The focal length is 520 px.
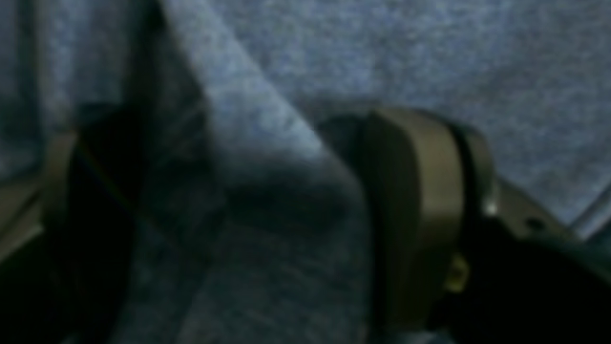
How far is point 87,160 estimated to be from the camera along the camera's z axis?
8.0 centimetres

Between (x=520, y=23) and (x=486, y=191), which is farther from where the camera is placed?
(x=520, y=23)

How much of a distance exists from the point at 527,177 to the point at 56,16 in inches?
3.81

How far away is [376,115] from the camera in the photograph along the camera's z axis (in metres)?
0.094

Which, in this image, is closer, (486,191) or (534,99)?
(486,191)

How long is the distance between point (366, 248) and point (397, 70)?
3.7 cm

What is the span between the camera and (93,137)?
0.267ft

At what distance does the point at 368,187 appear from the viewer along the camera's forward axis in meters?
0.098

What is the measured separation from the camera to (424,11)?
10.4 centimetres

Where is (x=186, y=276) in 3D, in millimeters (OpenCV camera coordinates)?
(-23, 20, 97)

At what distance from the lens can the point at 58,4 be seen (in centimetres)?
8.7

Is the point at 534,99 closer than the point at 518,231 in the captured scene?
No

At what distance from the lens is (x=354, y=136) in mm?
104

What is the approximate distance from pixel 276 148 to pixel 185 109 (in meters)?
0.019

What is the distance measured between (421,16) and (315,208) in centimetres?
4.4

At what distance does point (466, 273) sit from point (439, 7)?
52mm

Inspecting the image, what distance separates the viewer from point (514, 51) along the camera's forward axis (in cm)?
11.2

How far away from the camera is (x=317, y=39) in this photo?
0.100 m

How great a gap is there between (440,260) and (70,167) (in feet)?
0.192

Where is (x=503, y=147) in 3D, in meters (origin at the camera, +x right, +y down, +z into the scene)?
(0.040, -0.005, 0.110)

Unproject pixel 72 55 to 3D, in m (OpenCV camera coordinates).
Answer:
(-0.042, -0.021, 0.089)
